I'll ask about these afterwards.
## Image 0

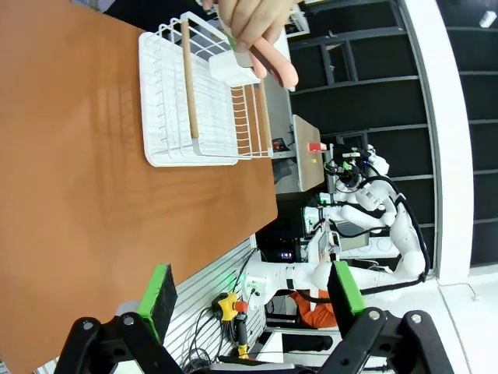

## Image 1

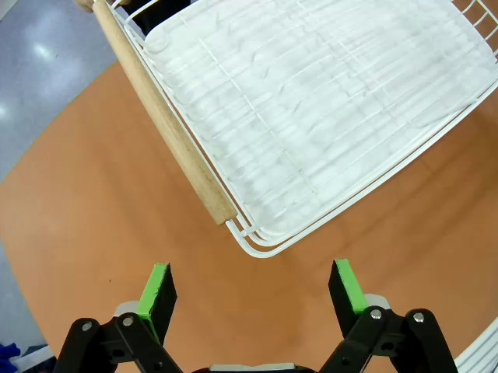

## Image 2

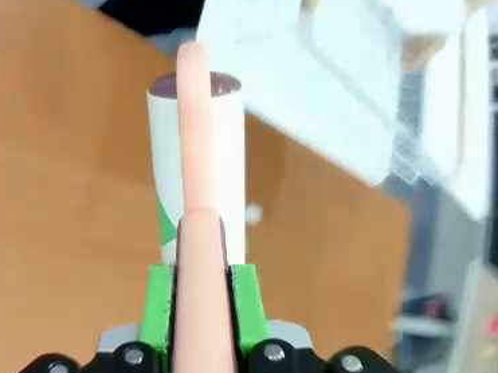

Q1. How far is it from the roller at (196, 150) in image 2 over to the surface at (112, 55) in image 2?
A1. 41.8 centimeters

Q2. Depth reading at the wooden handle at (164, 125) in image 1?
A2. 17.5 centimeters

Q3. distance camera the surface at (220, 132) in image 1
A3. 30.6 centimeters

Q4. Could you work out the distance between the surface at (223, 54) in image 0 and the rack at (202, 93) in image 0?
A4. 13.2 centimeters

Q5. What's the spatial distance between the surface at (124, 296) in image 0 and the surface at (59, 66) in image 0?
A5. 42.1 centimeters

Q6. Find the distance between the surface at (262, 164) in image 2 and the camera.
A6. 71.7 centimeters

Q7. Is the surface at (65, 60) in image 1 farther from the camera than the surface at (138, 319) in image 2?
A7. Yes

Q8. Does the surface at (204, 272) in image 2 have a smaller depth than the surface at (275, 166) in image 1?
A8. Yes

